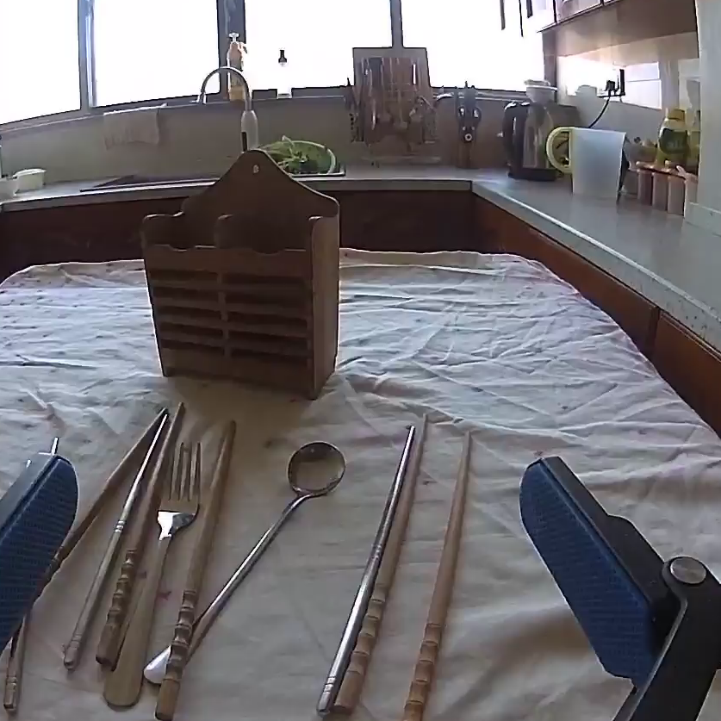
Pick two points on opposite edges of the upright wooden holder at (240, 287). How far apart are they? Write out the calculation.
Physical size ≈ 19.4 cm
Opposite edges: (239, 383), (241, 152)
Size in the image = √((241 - 239)² + (383 - 152)²) = 231 px
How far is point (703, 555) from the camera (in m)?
0.200
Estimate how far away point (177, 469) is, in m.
0.325
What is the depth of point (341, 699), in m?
0.165
